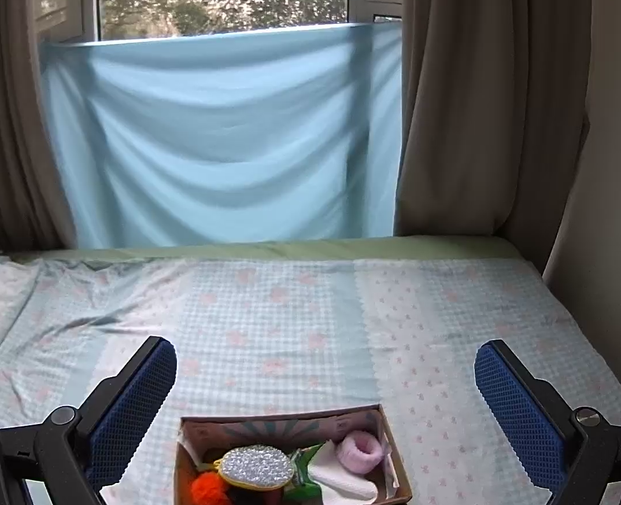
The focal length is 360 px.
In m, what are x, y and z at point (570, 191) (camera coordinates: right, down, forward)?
(0.821, -0.189, 0.896)

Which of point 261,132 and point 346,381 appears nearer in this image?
point 346,381

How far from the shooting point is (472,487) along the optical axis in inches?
17.61

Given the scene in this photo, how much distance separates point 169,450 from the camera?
1.718ft

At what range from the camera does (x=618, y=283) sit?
699mm

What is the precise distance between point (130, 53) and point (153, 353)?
117.8 cm

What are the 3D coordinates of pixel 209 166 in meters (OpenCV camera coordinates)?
(-0.342, -0.286, 1.141)

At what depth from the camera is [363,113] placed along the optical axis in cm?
107.3

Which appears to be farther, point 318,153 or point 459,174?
point 318,153

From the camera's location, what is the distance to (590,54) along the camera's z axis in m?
0.664

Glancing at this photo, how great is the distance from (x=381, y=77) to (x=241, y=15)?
0.484 metres

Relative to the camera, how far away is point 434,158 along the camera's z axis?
934 mm

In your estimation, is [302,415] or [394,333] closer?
[302,415]

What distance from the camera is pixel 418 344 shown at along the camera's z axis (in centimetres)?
72.2

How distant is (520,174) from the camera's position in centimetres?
93.6

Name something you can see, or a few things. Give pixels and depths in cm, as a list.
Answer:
- orange pompom (210, 491): 41.1 cm
- checked bedsheet (305, 314): 81.0 cm

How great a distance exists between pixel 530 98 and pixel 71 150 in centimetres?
153.9

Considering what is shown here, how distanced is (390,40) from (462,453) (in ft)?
3.595
